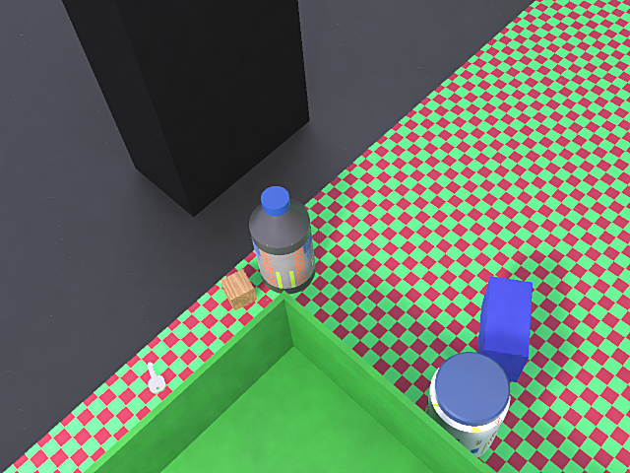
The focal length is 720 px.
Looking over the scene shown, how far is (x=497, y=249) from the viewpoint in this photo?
88.5 centimetres

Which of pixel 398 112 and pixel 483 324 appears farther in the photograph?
pixel 398 112

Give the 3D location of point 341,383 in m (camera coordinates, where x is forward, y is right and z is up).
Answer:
(0.785, 0.028, -0.160)

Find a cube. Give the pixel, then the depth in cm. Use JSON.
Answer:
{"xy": [238, 290], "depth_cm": 84.2}

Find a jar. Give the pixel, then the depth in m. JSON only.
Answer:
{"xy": [470, 399], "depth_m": 0.660}

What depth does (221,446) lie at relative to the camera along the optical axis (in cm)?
77.2

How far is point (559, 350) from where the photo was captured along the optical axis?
2.660 ft

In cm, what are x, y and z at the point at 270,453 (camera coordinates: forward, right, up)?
(76.5, -4.8, -23.1)

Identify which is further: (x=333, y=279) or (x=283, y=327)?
(x=333, y=279)

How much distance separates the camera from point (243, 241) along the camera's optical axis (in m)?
2.031

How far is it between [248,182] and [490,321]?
4.785 ft

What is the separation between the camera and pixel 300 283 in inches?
33.70

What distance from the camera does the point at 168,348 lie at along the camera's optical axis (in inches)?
33.11

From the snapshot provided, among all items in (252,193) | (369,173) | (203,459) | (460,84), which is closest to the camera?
(203,459)

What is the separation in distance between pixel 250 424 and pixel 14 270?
1.469 metres

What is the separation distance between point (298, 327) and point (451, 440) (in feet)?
0.662

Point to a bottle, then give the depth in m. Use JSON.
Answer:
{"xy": [283, 241], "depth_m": 0.777}

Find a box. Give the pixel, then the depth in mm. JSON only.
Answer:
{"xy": [506, 324], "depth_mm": 753}

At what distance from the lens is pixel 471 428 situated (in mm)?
663

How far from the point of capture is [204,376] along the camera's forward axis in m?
0.701

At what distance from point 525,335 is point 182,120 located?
1.249 meters
